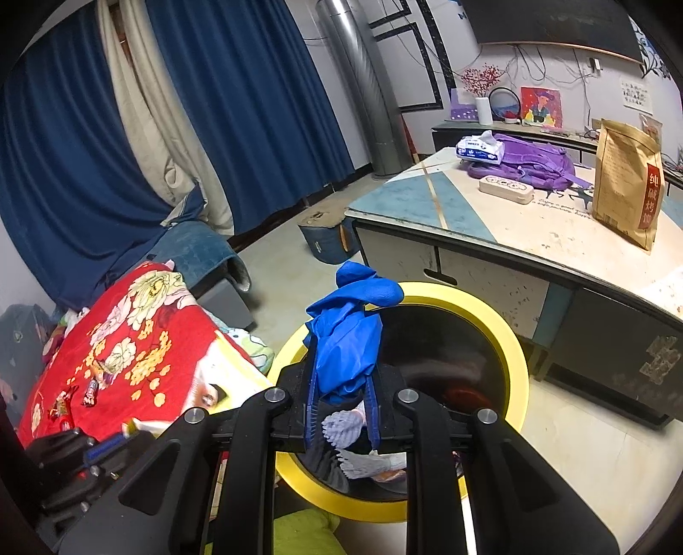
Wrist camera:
Is the distance from the camera to the spot at (211, 178) smaller than the distance from the camera to the spot at (563, 299)?
nope

Is the distance from the camera to the spot at (287, 195) smaller than the distance from the camera to the spot at (510, 113)?
nope

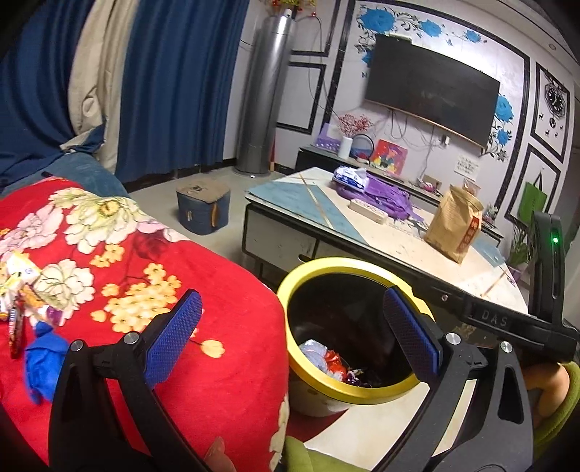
Is the distance from the camera to the spot at (344, 47) smaller than the distance from the camera to the spot at (154, 344)?
nope

Is the distance from the camera to the spot at (435, 171) smaller than the distance from the camera to the spot at (471, 247)?
nope

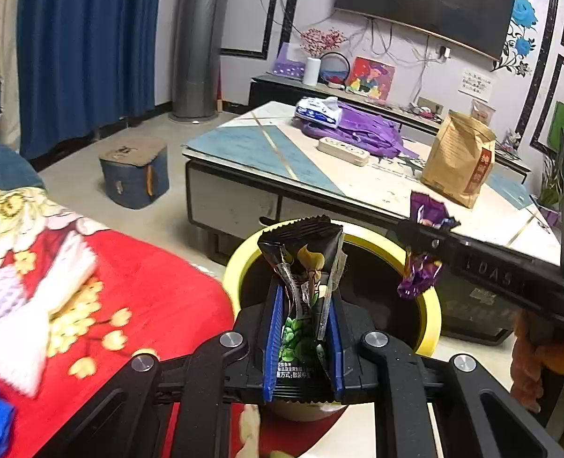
Is the distance from the camera to the spot at (280, 200) smaller than the distance from the camera to the spot at (341, 107)?
yep

Is the distance from the camera to the spot at (141, 163) smaller than the distance from the camera to the spot at (344, 12)?
yep

